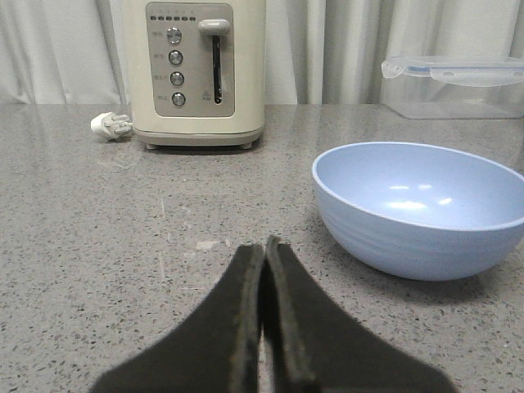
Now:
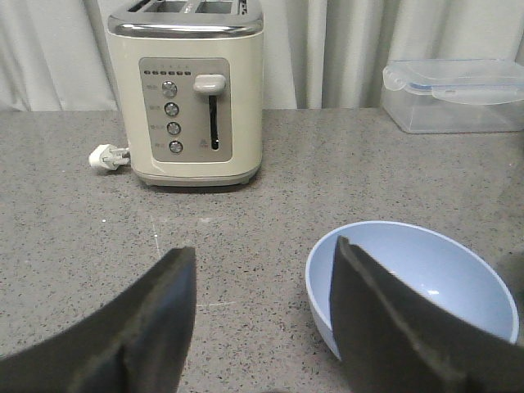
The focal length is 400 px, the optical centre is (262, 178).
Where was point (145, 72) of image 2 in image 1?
[151, 18]
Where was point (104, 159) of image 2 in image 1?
[105, 124]
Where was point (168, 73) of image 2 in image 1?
[173, 18]
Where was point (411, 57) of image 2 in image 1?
[408, 55]
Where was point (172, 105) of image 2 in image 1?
[176, 53]
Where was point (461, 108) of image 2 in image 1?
[460, 91]
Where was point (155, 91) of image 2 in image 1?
[160, 38]
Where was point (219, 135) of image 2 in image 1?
[222, 87]
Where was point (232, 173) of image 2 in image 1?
[235, 131]
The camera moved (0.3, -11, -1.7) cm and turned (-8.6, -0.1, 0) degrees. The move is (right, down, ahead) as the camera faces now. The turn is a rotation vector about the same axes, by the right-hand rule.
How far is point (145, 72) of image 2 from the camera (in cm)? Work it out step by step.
Match in image 1: (151, 18)
Lens distortion: small
Corrected for the turn = (151, 18) rotated by (8.6, 0.1, 0) degrees = (143, -57)
Parallax in y = -57 - 72 = -129 px
Pixels from centre = -57 - 178 = -235 px
Depth = (focal length · move down - pixels from centre · move ahead) / parallax = (400 · (-11) - (-235) · (-1.7)) / (-129) = (-4400 - 399.5) / (-129) = -4799.5 / (-129) = 37.2 cm
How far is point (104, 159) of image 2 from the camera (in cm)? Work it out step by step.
Match in image 1: (105, 124)
Lens distortion: small
Corrected for the turn = (105, 124) rotated by (8.6, 0.1, 0) degrees = (101, 61)
Parallax in y = 61 - 159 = -98 px
Pixels from centre = 61 - 178 = -117 px
Depth = (focal length · move down - pixels from centre · move ahead) / parallax = (400 · (-11) - (-117) · (-1.7)) / (-98) = (-4400 - 198.9) / (-98) = -4598.9 / (-98) = 46.9 cm
